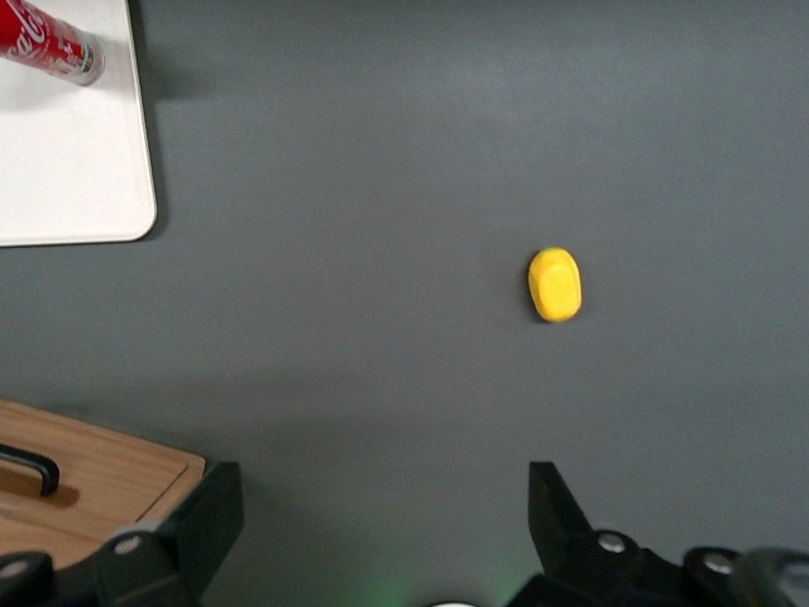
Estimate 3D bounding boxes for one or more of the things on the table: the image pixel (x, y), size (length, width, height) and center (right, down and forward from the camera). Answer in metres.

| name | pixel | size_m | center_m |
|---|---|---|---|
| yellow oval object | [554, 275] | [0.076, 0.051, 0.044] | [0.157, -0.022, 0.522] |

